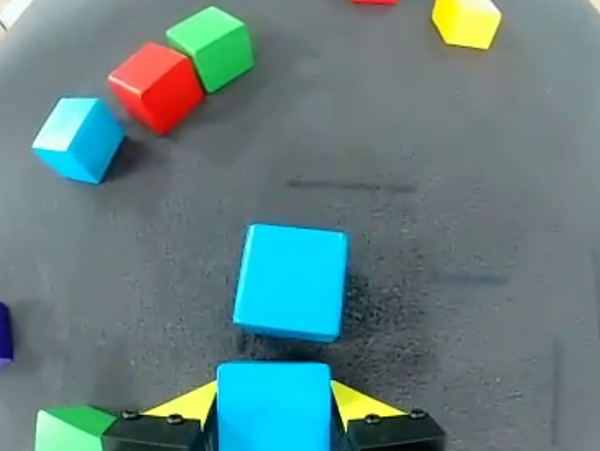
**Question:** Calculate the distance from the surface at (235, 190) to the green cube seen at (76, 450). I need it in mm.
**Answer:** Around 116 mm.

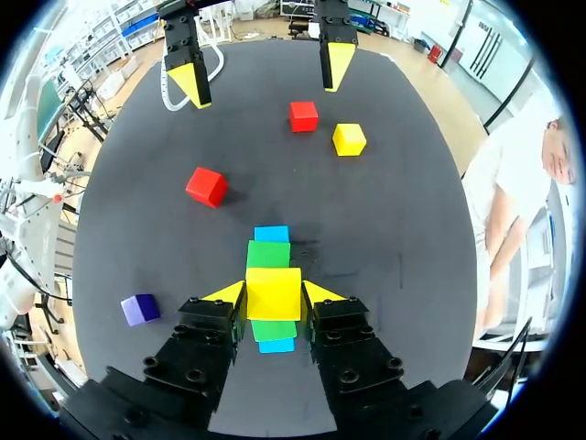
**Question:** Calculate the distance from the yellow cube seen at (273, 283) to the surface at (339, 267). I need it in mm.
**Answer:** Around 112 mm.

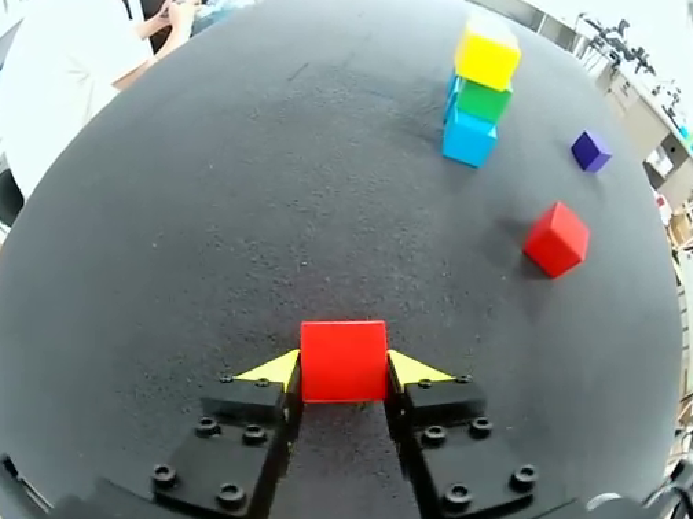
**Question:** Calculate the distance from the surface at (179, 209) to the held red cube seen at (345, 361). I need it in mm.
**Answer:** Around 126 mm.

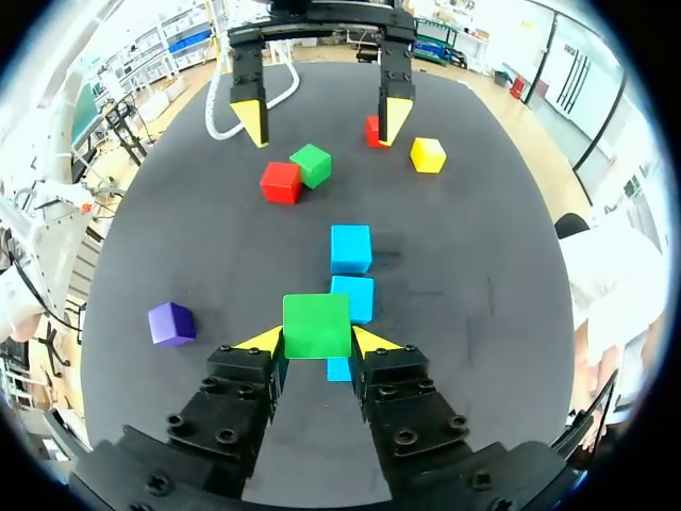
**Question:** Calculate the distance from the green cube seen at (317, 326) to the surface at (451, 243). I need it in mm.
**Answer:** Around 171 mm.

